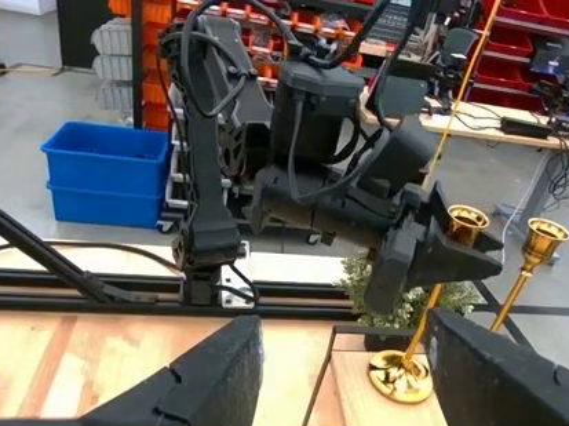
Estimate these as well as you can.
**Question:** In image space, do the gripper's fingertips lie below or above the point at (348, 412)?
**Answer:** Above.

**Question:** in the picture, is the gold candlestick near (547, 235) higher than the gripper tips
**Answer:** Yes.

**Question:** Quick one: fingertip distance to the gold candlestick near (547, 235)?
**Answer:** About 312 mm.

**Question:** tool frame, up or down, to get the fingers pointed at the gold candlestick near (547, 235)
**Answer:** Down.

